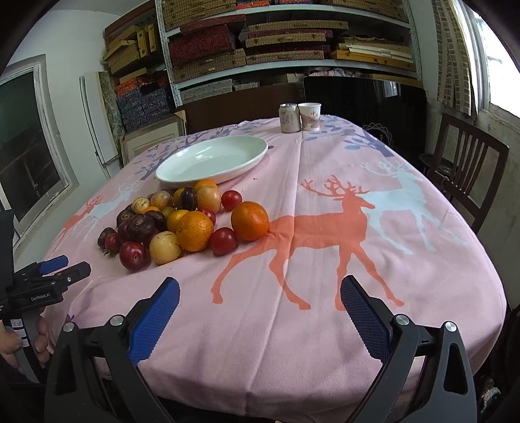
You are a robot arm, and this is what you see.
the big orange at pixel (250, 218) how wide
[cm] About 4.1cm, judging by the image.
How far is the big orange at pixel (250, 218) from me, looking through this camera? [cm] About 21.5cm from the camera.
Which one is more in the foreground, the white bowl or the paper cup? Should be the white bowl.
Which of the red tomato at pixel (224, 240) and the pink deer-print cloth is at the greater distance from the camera? The red tomato is the more distant one.
